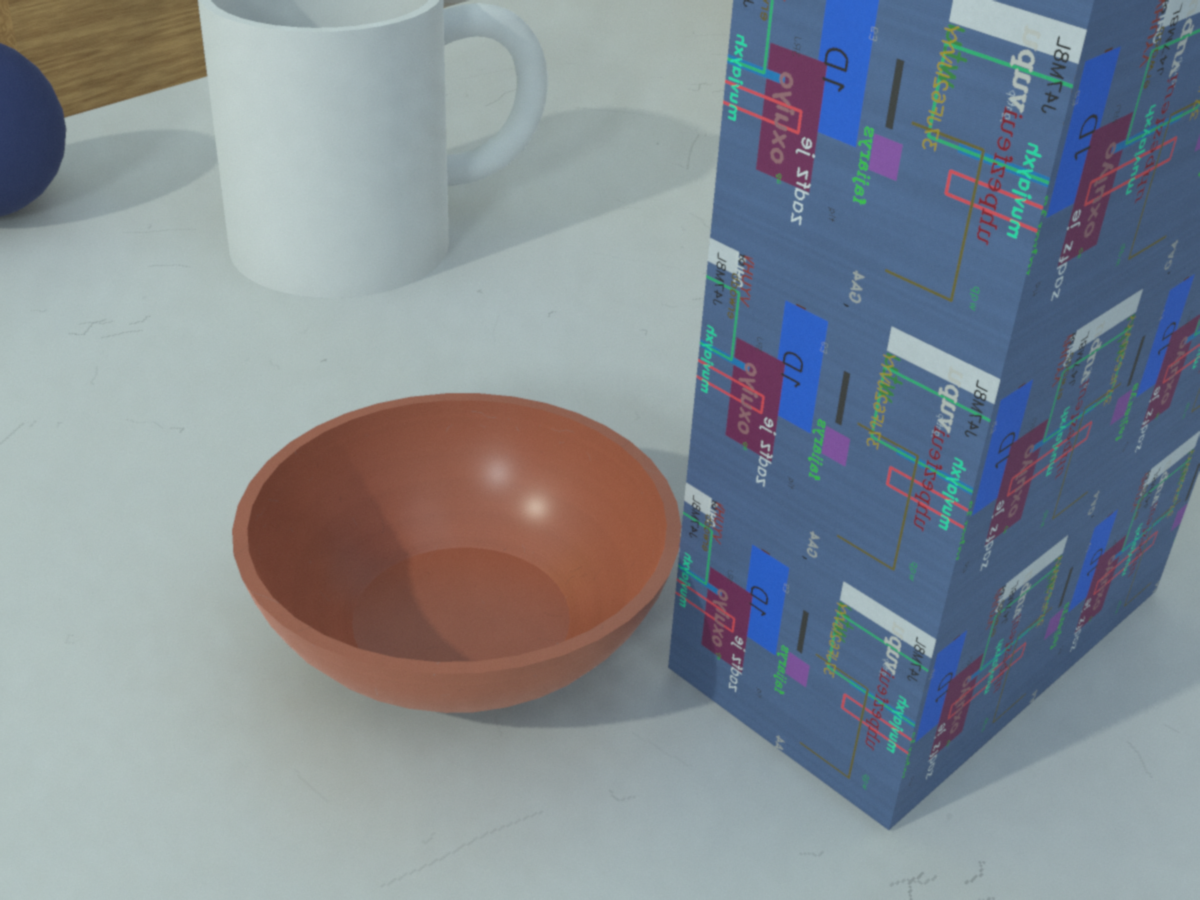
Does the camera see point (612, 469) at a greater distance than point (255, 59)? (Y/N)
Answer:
N
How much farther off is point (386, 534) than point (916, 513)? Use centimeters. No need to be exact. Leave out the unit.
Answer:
9
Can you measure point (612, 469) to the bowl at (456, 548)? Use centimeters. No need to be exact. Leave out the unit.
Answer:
4
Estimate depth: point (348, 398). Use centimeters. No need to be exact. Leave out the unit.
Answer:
38
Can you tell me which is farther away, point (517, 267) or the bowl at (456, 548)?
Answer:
point (517, 267)
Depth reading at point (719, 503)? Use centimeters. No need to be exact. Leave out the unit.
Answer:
27
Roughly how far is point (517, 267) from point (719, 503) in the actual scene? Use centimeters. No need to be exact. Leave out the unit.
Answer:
20
